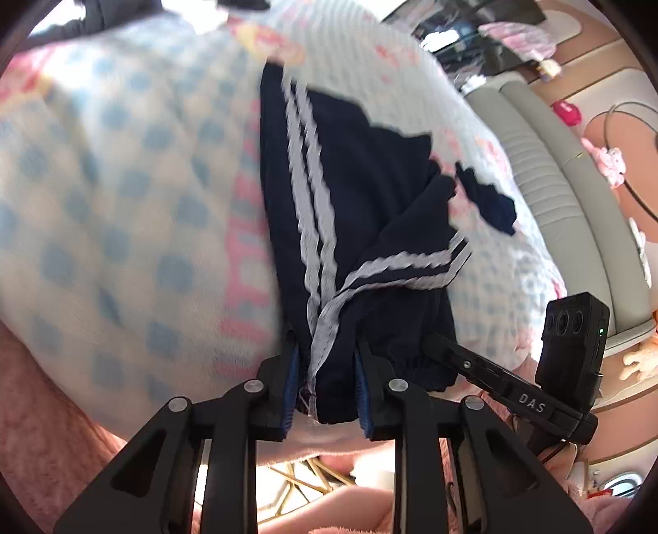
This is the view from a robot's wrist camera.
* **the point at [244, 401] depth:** 70 millimeters
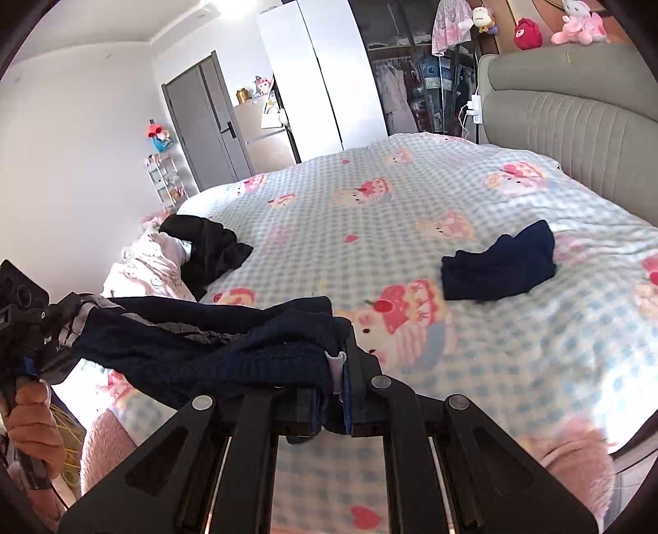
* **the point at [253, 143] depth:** 2084 millimeters
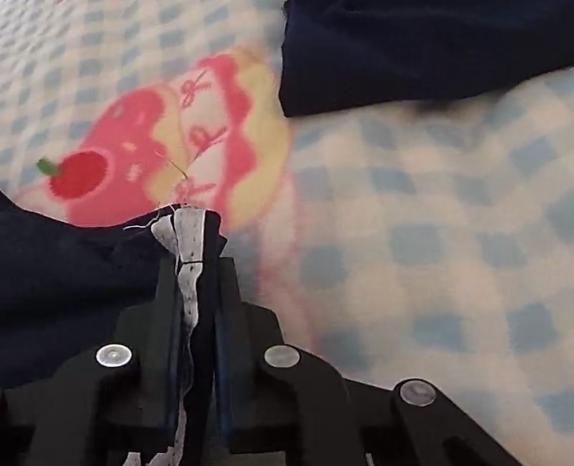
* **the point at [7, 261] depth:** 159 millimeters
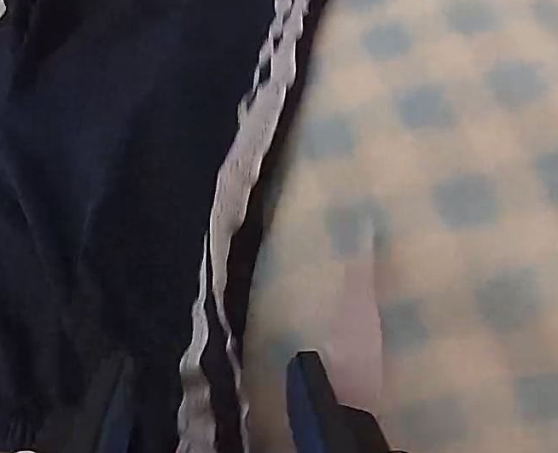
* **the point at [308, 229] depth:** 147 millimeters
